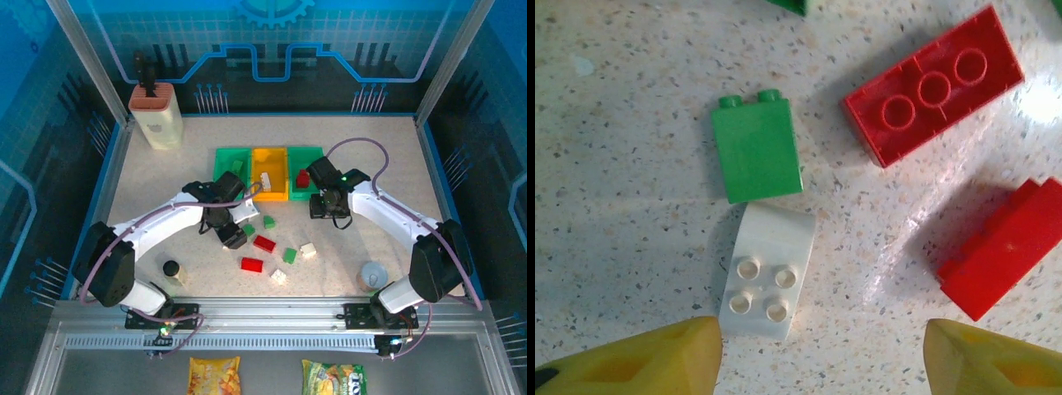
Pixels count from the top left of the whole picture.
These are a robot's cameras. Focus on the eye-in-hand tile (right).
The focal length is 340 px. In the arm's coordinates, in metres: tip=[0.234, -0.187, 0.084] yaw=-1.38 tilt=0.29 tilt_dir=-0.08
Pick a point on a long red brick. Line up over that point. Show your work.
Long red brick: at (933, 85)
Going straight down, the gripper lands at: (812, 268)
Gap right in the image ≈ 0.047 m
Gap up in the image ≈ 0.074 m
Image right, in the arm's axes = (cos(yaw), sin(yaw)) = (cos(-1.38), sin(-1.38)) = (0.190, -0.982)
Image up, in the arm's axes = (-sin(yaw), cos(yaw)) = (0.982, 0.190)
Move = gap right × image right + gap up × image up = 0.047 × (0.190, -0.982) + 0.074 × (0.982, 0.190) = (0.082, -0.032) m
Target = tip + move = (0.234, -0.187) + (0.082, -0.032) = (0.316, -0.219) m
Length of the move = √(0.082² + (-0.032)²) = 0.088 m
Lined up already (within 0.02 m)? 0.088 ≥ 0.02, so no
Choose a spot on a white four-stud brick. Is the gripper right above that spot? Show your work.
White four-stud brick: at (766, 273)
Going straight down, the gripper lands at: (812, 268)
Gap right in the image ≈ -0.020 m
Gap up in the image ≈ -0.001 m
Image right, in the arm's axes = (cos(yaw), sin(yaw)) = (cos(-1.38), sin(-1.38)) = (0.190, -0.982)
Image up, in the arm's axes = (-sin(yaw), cos(yaw)) = (0.982, 0.190)
Move = gap right × image right + gap up × image up = -0.020 × (0.190, -0.982) + (-0.001) × (0.982, 0.190) = (-0.005, 0.019) m
Target = tip + move = (0.234, -0.187) + (-0.005, 0.019) = (0.229, -0.168) m
Length of the move = √((-0.005)² + 0.019²) = 0.01965 m
Lined up (within 0.02 m)? 0.01965 < 0.02, so yes
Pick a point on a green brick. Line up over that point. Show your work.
Green brick: at (756, 149)
Going straight down, the gripper lands at: (812, 268)
Gap right in the image ≈ -0.023 m
Gap up in the image ≈ 0.050 m
Image right, in the arm's axes = (cos(yaw), sin(yaw)) = (cos(-1.38), sin(-1.38)) = (0.190, -0.982)
Image up, in the arm's axes = (-sin(yaw), cos(yaw)) = (0.982, 0.190)
Move = gap right × image right + gap up × image up = -0.023 × (0.190, -0.982) + 0.050 × (0.982, 0.190) = (0.045, 0.032) m
Target = tip + move = (0.234, -0.187) + (0.045, 0.032) = (0.279, -0.155) m
Length of the move = √(0.045² + 0.032²) = 0.055 m
Lined up already (within 0.02 m)? 0.055 ≥ 0.02, so no
